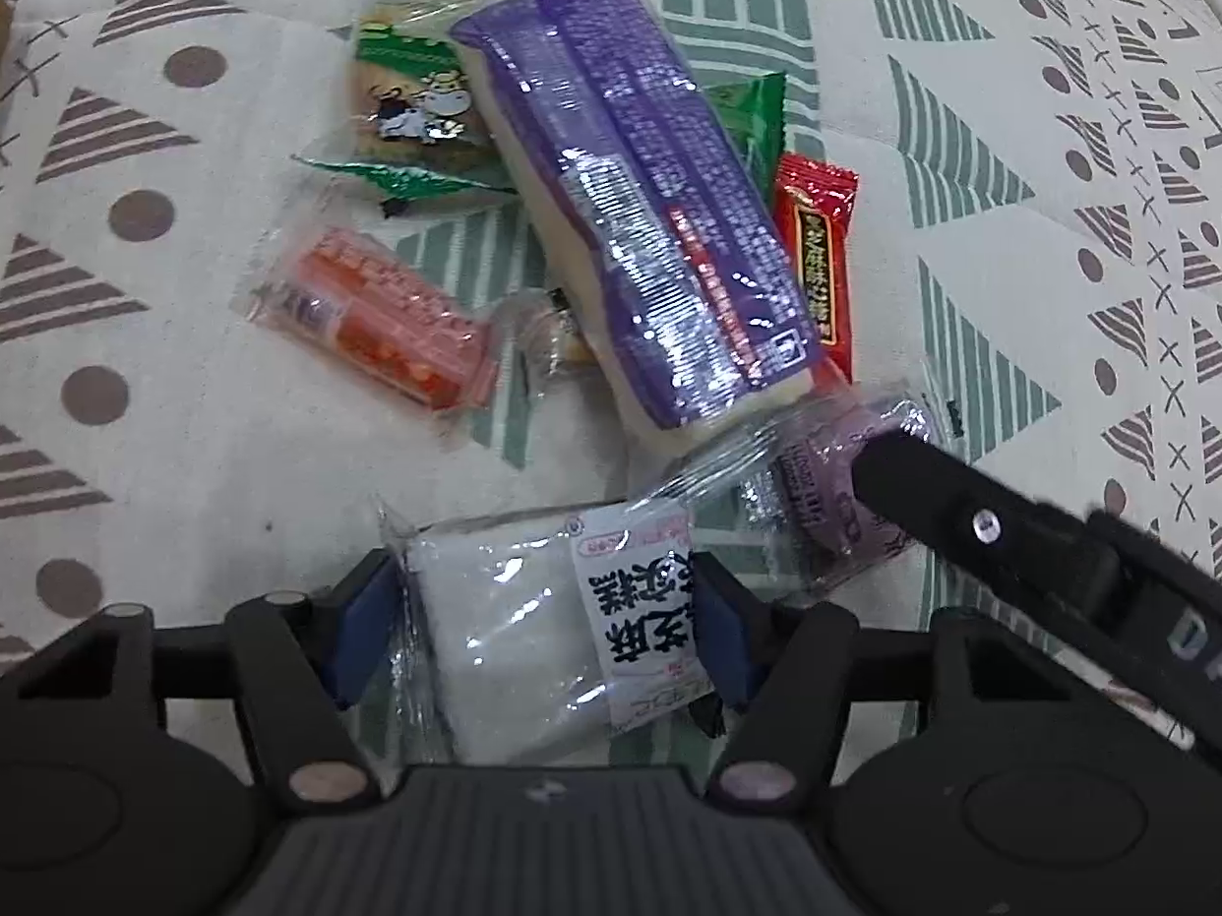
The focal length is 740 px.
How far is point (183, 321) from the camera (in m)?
0.16
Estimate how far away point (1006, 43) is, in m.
0.25
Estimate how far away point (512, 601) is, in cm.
13.3
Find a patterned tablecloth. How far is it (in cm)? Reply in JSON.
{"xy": [1045, 128], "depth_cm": 24.6}
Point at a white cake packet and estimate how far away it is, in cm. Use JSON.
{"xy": [534, 640], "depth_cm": 13.3}
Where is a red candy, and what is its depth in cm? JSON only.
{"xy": [819, 256], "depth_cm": 18.7}
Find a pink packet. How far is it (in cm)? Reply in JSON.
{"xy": [371, 317], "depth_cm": 15.8}
